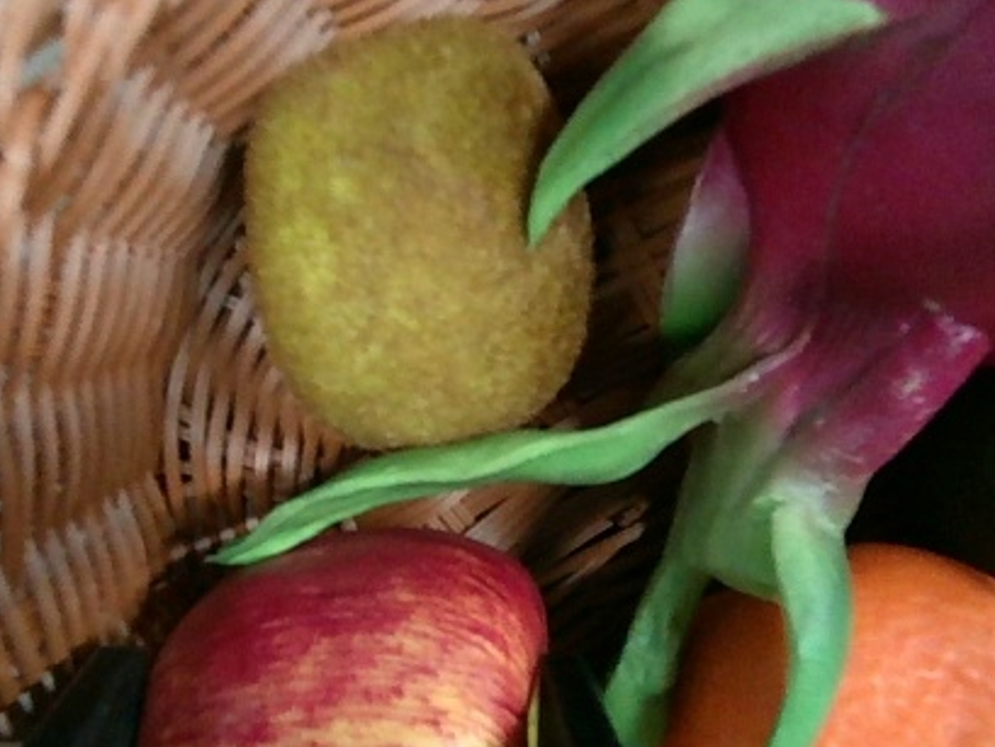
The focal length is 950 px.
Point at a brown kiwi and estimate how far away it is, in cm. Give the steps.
Pixel: (407, 227)
Opposite edges: (368, 34), (468, 436)
Size in the image = √((468 − 368)² + (436 − 34)²) = 414 px
Physical size ≈ 6.2 cm
Depth = focal length × physical size ÷ size in the image = 950 × 6.2 ÷ 414 = 14.2 cm
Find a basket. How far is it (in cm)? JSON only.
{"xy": [25, 339], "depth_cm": 13.5}
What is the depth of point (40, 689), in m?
0.141
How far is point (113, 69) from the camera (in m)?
0.125
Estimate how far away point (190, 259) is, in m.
0.170
